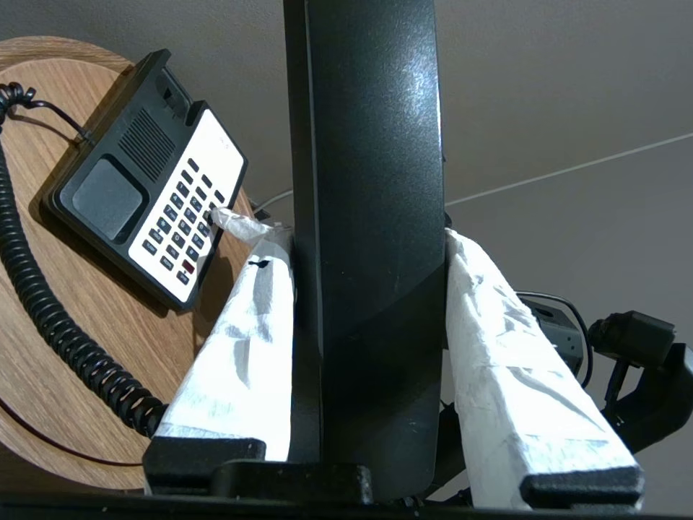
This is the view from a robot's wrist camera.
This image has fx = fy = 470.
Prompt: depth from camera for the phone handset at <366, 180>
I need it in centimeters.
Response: 9.9 centimeters

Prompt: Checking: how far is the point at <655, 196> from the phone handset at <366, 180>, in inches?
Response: 43.3 inches

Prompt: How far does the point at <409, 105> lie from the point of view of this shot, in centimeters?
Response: 10.1 centimeters

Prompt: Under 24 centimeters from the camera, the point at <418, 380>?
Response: yes

